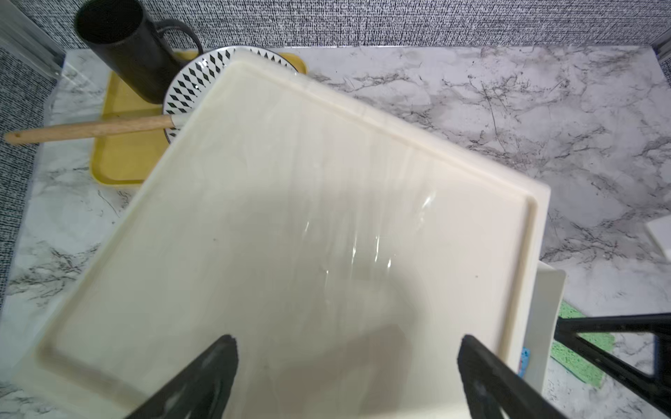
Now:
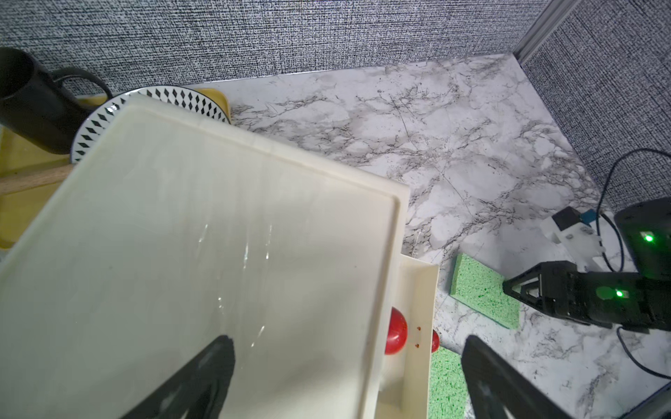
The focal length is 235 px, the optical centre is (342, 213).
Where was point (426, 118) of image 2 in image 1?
[522, 115]
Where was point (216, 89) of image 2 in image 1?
[296, 55]
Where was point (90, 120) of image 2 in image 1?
[182, 74]
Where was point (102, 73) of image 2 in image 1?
[195, 28]
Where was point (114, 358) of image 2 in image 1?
[209, 333]
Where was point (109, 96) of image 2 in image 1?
[200, 52]
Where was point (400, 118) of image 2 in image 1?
[489, 112]
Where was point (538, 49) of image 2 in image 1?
out of view
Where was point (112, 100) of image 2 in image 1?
[202, 56]
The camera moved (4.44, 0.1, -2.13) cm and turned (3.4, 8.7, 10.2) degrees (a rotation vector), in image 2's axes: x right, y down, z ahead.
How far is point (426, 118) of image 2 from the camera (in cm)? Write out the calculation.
In image 1: (522, 115)
Lens distortion: small
Without the rotation = (522, 115) rotated by (-3.4, -8.7, -10.2) degrees = (452, 115)
Disparity in x = 452 - 426 = 26 px
Pixels from centre = 452 - 342 = 110 px
Depth = (focal length * move right - pixels from centre * move ahead) / disparity = (235 * 4.44 - 110 * (-2.13)) / 26 = (1043.4 - (-234.3)) / 26 = 1277.7 / 26 = 49.1 cm
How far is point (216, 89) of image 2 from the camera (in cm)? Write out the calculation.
In image 1: (296, 55)
Lens distortion: small, but non-square pixels can throw off triangulation
Depth: about 41.2 cm
